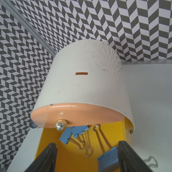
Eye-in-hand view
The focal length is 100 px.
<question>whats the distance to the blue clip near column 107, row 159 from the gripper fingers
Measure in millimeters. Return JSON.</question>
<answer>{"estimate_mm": 132}</answer>
